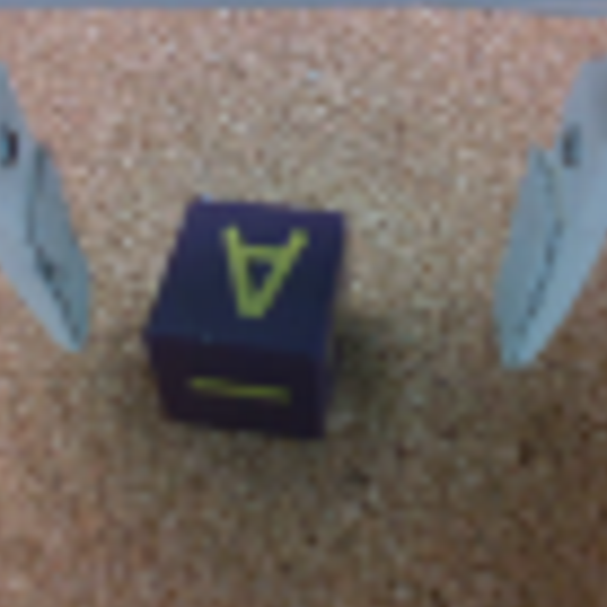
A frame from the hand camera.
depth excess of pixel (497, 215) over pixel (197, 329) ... 6 cm.
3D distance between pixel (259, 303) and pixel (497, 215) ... 8 cm.
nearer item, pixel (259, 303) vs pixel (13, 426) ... Pixel (259, 303).
